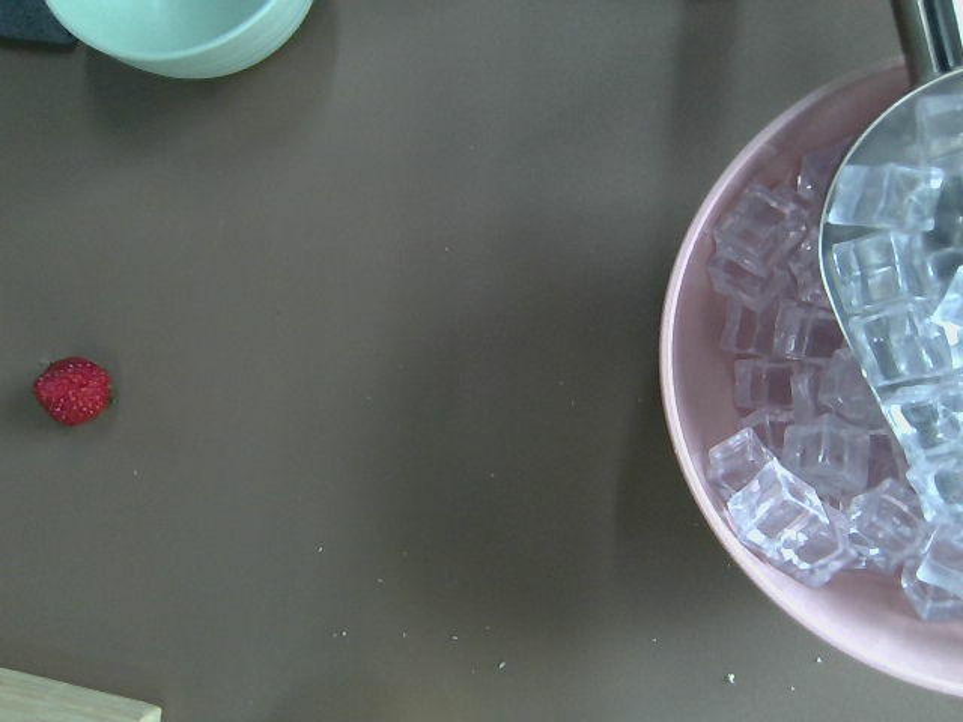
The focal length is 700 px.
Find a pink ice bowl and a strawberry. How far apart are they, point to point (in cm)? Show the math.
Pink ice bowl: pixel (861, 612), depth: about 23.9 cm
Strawberry: pixel (71, 390), depth: about 32.3 cm
Offset in the image plane: about 33.0 cm
Depth offset = 32.3 - 23.9 = 8.4 cm
Total distance = sqrt(offset in the image plane^2 + depth offset^2) = sqrt(33.0^2 + 8.4^2) = 34.1 cm
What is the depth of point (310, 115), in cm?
34.8
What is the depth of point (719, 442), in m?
0.28
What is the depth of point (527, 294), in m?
0.33
